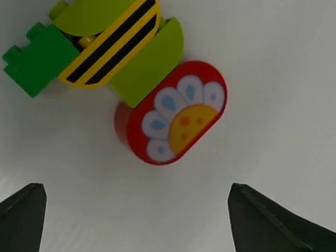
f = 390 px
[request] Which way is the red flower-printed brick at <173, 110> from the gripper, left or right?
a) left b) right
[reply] b
